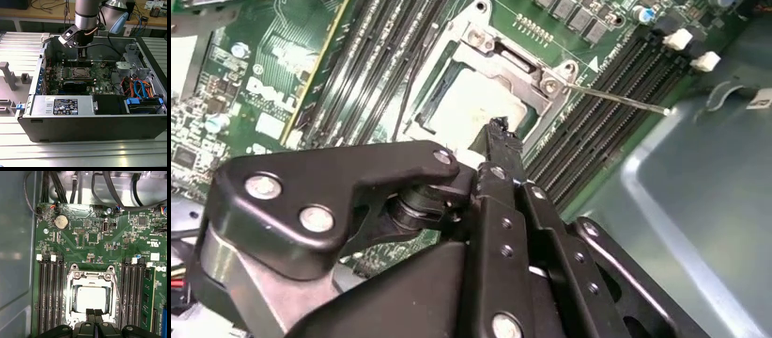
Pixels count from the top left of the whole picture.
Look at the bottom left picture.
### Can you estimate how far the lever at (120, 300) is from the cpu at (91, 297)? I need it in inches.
1.8 inches

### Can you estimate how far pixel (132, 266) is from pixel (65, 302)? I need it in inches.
4.6 inches

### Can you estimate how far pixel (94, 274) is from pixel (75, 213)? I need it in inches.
3.8 inches

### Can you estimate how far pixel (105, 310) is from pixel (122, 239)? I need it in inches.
4.4 inches

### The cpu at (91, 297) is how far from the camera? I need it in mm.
203 millimeters

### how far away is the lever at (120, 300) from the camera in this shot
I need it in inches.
8.1 inches

